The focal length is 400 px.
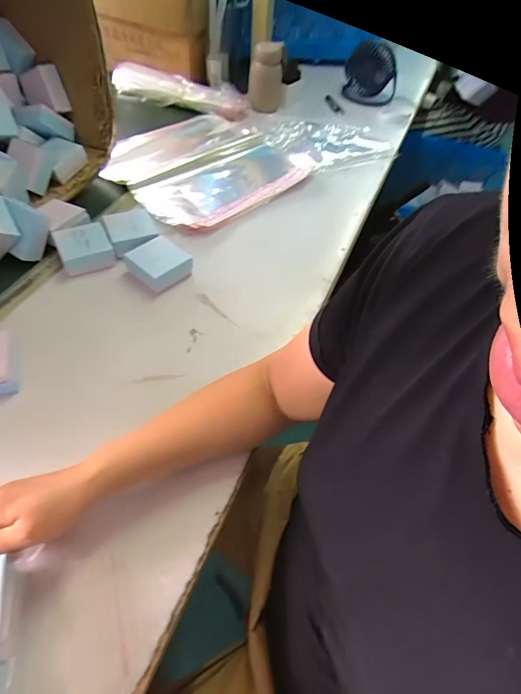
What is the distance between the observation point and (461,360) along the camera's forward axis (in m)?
0.221

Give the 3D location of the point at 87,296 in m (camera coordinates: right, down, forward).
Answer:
(-0.255, -0.075, 0.594)

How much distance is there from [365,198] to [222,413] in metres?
0.596

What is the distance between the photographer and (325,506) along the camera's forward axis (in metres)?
0.290

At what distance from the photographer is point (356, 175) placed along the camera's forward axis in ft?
2.875

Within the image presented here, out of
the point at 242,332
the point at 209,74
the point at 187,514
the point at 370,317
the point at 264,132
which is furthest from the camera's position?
the point at 209,74

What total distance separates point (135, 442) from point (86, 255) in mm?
347

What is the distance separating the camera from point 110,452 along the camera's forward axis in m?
0.372

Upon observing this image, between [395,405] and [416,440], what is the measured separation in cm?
2.4

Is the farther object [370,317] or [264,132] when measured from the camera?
[264,132]

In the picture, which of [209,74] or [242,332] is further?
[209,74]

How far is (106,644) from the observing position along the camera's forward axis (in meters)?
0.357

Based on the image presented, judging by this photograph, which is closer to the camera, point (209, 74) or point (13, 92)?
point (13, 92)

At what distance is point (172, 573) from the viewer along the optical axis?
1.293ft

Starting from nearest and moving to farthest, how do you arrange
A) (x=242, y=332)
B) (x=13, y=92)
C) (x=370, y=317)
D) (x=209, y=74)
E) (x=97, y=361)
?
(x=370, y=317)
(x=97, y=361)
(x=242, y=332)
(x=13, y=92)
(x=209, y=74)

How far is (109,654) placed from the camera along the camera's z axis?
0.353 metres

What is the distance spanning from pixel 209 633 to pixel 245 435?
699mm

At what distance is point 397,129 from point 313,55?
45.7 cm

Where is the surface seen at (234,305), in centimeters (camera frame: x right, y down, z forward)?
(-4.1, -6.5, 63.7)

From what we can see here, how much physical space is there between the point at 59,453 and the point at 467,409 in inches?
17.83

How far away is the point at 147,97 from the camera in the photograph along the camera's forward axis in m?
1.062

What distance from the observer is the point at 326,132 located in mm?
967

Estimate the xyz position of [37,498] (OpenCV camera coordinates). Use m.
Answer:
(-0.189, 0.129, 0.343)
